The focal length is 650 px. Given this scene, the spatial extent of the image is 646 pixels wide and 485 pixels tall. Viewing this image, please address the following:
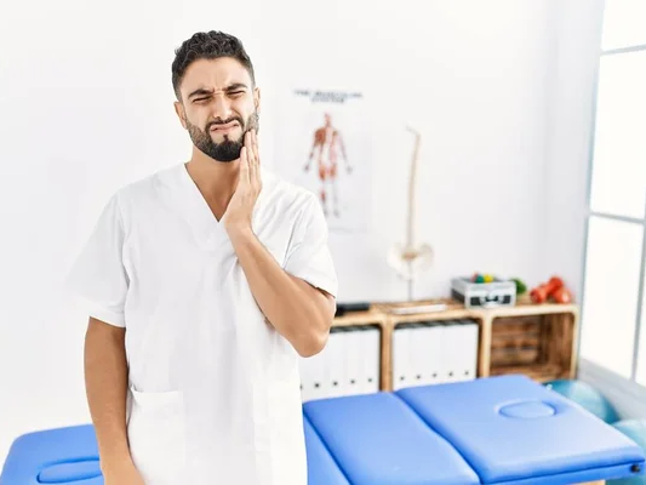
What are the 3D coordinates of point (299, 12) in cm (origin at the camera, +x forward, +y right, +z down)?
(287, -10, -102)

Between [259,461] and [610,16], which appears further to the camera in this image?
[610,16]

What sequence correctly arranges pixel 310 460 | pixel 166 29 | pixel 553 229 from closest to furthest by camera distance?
pixel 310 460 → pixel 166 29 → pixel 553 229

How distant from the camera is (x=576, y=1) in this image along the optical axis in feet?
10.2

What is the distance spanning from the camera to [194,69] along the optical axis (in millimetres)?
1230

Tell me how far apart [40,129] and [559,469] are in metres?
2.25

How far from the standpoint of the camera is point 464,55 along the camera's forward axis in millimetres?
3128

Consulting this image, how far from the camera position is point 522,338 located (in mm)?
3367

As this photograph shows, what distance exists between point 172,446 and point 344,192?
6.26 feet

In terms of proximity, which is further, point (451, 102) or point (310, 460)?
point (451, 102)

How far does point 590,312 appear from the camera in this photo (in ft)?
10.3

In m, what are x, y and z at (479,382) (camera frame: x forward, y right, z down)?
(2.43, 0.59, 0.53)

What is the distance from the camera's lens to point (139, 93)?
270 cm

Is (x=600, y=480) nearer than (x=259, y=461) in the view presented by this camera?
No

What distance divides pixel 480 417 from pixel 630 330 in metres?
1.17

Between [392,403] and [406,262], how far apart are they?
0.97m

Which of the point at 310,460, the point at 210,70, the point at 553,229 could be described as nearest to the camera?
the point at 210,70

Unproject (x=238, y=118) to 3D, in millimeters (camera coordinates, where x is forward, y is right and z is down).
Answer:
(1242, -162, -238)

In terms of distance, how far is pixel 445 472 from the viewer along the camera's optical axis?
5.84 ft

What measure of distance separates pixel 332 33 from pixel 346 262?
1.06 m

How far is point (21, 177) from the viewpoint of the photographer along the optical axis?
8.59ft

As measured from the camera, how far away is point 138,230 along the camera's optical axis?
1243 millimetres

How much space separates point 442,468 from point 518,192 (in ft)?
6.18
